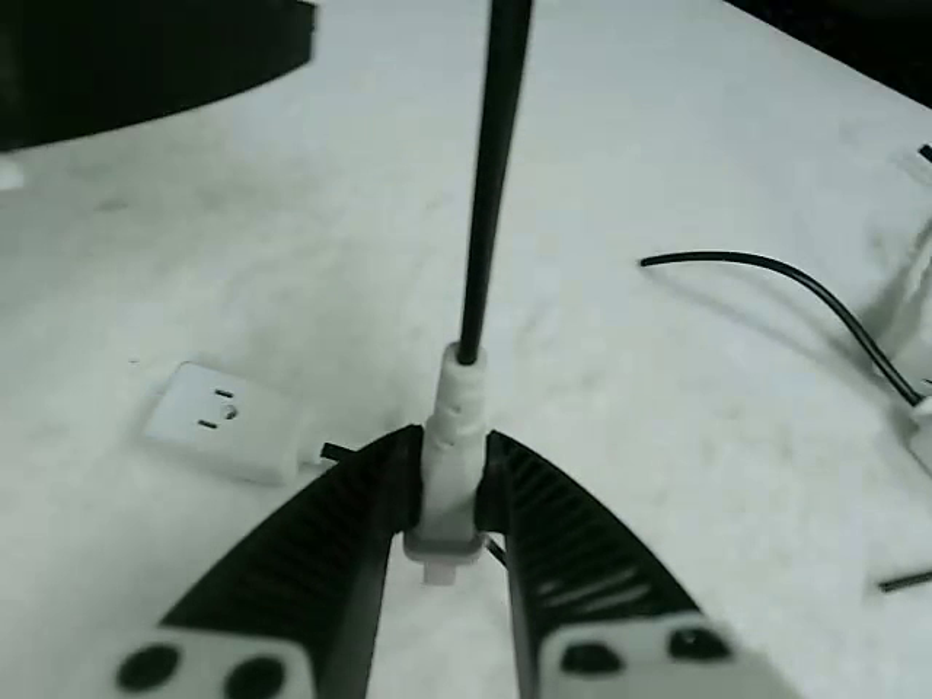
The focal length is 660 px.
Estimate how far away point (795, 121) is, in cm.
35.6
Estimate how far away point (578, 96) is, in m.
0.36
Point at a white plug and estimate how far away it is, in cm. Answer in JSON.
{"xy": [224, 423], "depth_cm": 23.5}
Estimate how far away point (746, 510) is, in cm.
23.6
